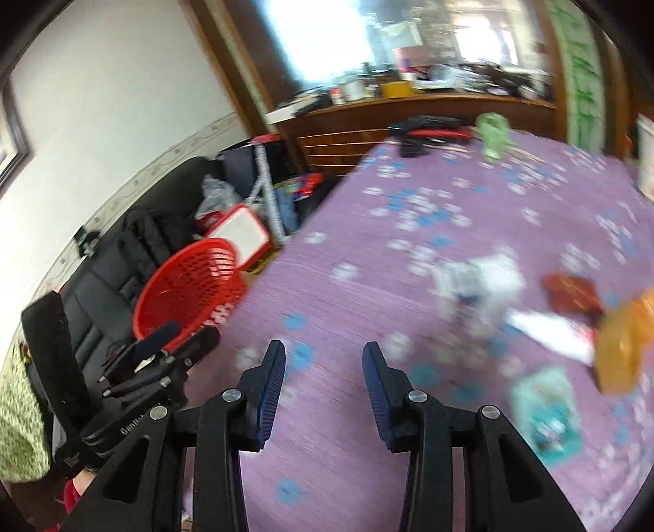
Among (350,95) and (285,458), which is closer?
(285,458)

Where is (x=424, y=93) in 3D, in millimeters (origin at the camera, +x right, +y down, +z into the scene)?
(325, -600, 582)

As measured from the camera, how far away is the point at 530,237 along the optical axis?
220 mm

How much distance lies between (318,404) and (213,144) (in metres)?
1.60

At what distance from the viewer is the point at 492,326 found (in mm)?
180

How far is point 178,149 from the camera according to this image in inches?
44.34

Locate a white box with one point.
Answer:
(478, 282)

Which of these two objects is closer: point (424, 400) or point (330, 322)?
point (424, 400)

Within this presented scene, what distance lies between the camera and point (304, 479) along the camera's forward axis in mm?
149

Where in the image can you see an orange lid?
(621, 352)

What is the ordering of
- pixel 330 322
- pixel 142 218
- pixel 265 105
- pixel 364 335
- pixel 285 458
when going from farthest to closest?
pixel 265 105
pixel 142 218
pixel 330 322
pixel 364 335
pixel 285 458

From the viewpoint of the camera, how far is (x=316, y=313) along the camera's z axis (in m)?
0.26

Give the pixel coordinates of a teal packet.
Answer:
(548,409)

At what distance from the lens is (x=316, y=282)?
0.29 meters

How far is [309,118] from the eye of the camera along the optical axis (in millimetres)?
915

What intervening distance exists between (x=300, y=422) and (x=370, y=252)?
0.20m

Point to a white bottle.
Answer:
[548,330]

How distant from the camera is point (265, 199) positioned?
3.122 feet

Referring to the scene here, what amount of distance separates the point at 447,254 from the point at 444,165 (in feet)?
0.80

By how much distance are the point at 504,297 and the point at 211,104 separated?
5.702ft

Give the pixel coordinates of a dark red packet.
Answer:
[572, 293]

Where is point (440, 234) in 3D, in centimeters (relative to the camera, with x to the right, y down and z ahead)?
(14.2, -5.8, 27.7)
